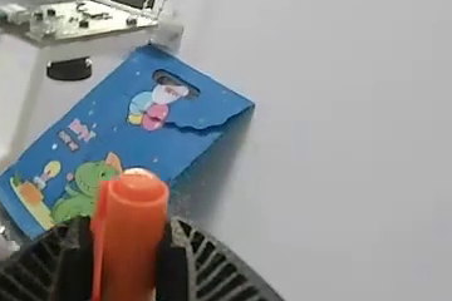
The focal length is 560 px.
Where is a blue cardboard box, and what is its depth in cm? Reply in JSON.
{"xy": [157, 113], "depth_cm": 63.3}
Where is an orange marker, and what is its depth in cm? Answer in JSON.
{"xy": [129, 220], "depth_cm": 12.0}
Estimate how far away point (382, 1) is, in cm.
51.7
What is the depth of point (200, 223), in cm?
62.8
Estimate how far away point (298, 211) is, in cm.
54.9
